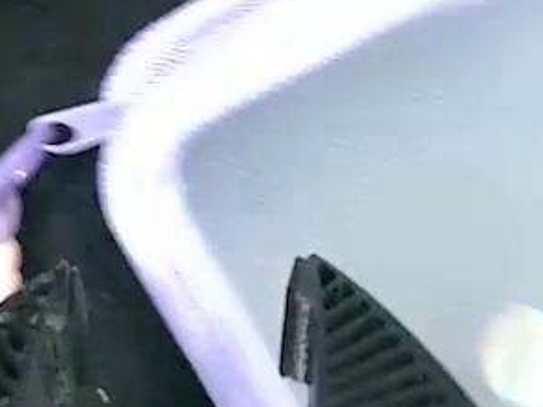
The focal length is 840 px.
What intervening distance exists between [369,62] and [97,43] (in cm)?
5.5

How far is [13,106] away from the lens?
0.522ft

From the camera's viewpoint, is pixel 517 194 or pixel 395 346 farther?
pixel 517 194

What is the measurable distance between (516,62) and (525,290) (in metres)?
0.050

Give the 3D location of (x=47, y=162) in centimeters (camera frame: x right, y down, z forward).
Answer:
(-4.4, -0.8, 16.3)

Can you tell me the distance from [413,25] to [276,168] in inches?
1.58

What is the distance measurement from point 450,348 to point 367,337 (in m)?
0.083

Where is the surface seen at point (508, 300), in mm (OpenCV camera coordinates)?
(51, 21, 193)

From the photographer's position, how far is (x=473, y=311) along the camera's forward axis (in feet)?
0.626

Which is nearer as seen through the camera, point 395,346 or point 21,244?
point 395,346

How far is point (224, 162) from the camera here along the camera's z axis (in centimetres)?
16.5

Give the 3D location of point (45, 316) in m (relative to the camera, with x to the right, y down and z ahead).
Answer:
(-0.032, 0.016, 0.119)

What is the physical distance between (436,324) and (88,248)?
0.076 m

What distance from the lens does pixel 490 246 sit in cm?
18.9

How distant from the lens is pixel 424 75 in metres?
0.177

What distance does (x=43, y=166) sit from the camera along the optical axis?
0.163 metres

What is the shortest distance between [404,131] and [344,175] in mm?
16

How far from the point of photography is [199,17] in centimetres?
16.2

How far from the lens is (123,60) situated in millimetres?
161

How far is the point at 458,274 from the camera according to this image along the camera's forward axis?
7.42 inches
